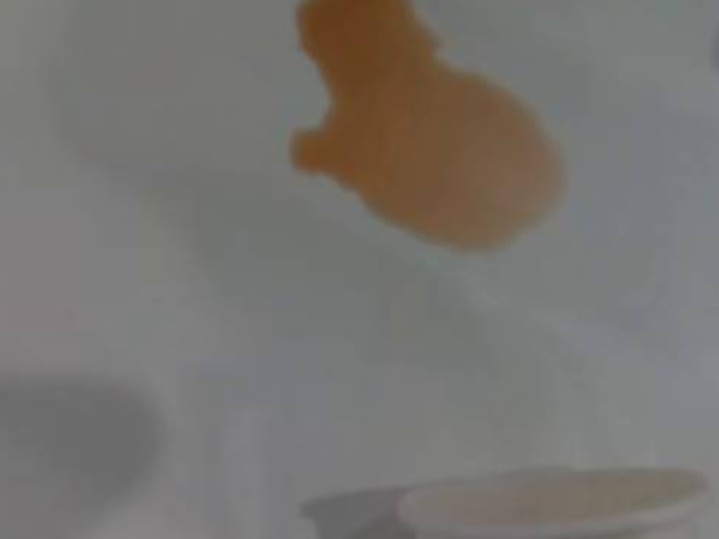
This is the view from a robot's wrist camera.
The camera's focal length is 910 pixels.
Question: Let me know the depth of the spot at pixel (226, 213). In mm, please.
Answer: 233

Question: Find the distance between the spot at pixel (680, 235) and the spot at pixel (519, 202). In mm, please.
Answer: 52

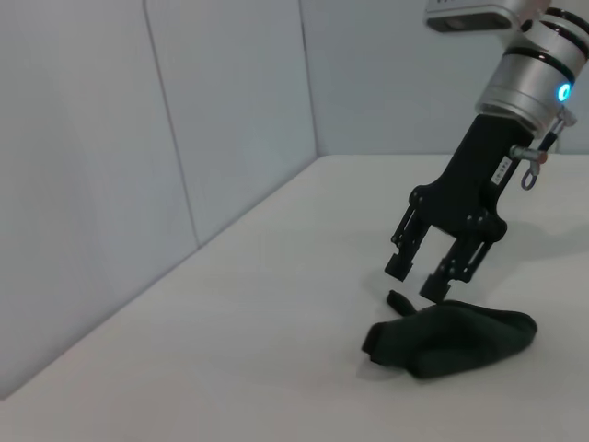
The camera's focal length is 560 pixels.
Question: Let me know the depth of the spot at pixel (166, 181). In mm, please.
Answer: 635

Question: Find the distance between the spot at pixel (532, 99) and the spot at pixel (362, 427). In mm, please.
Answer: 265

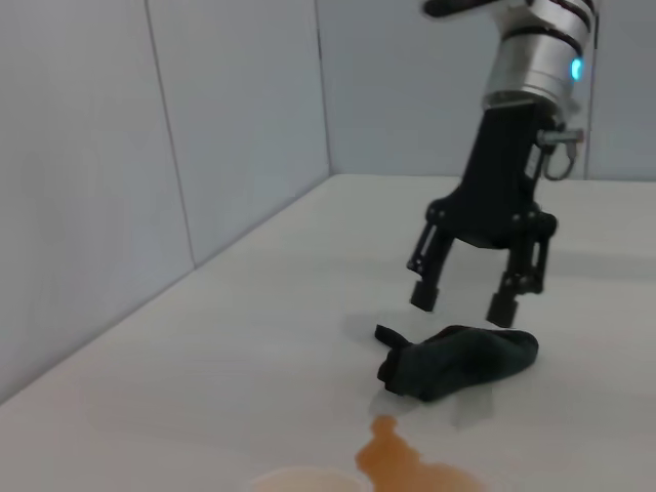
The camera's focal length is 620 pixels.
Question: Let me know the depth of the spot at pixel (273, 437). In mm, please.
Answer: 440

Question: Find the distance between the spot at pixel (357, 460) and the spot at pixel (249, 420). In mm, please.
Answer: 90

